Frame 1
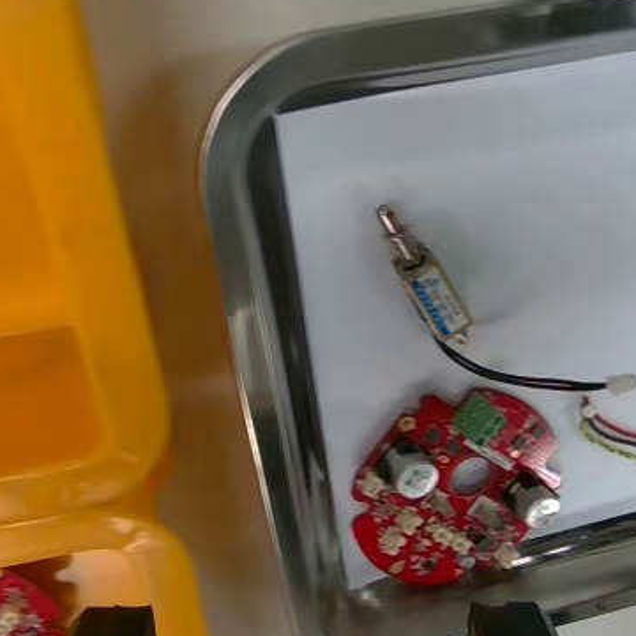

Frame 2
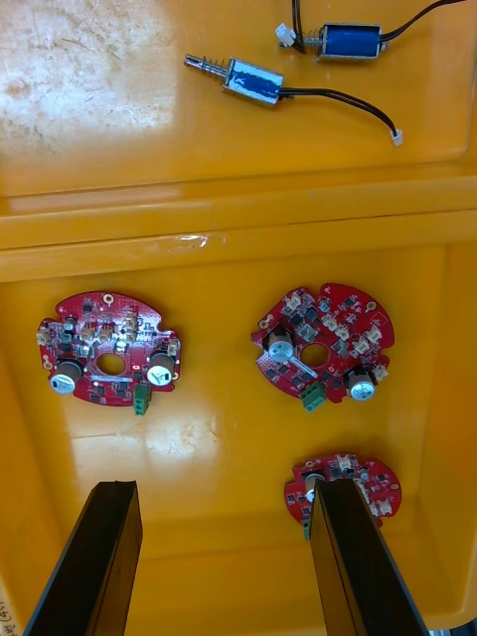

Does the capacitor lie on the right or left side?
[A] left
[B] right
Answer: A
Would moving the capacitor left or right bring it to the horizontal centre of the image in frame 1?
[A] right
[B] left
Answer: B
